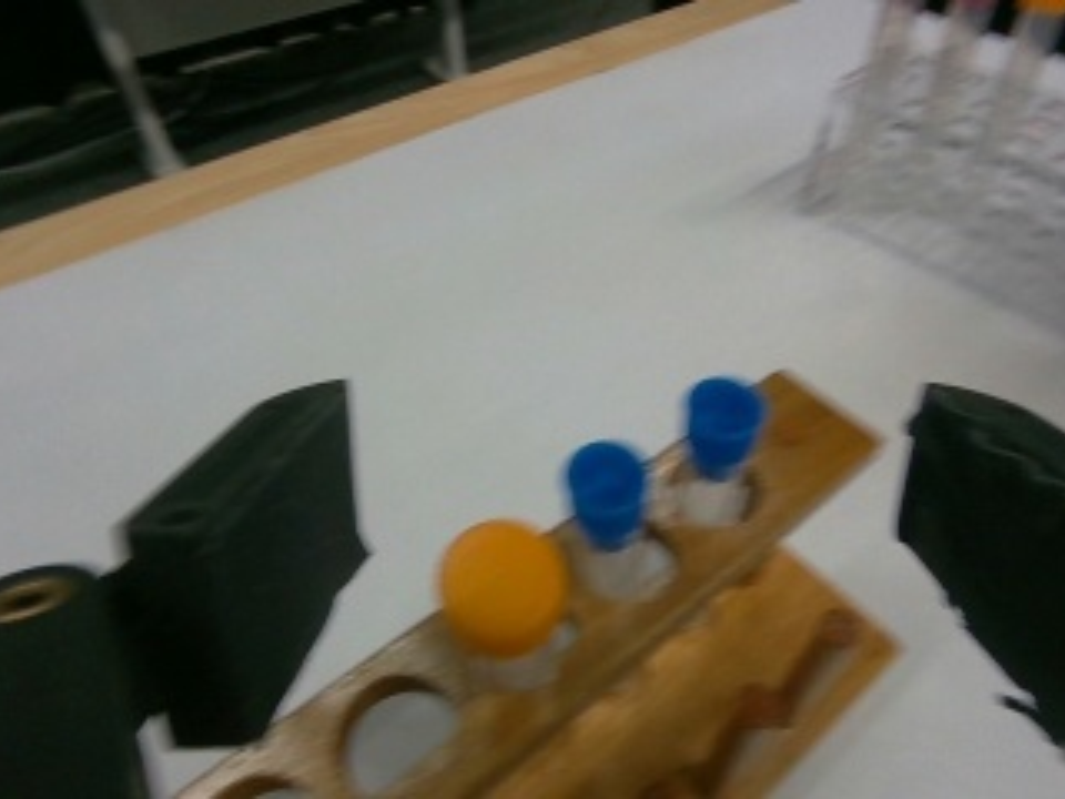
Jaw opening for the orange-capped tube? roughly 20 mm
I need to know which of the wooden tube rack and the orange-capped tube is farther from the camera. the wooden tube rack
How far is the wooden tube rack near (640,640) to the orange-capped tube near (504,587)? roughly 50 mm
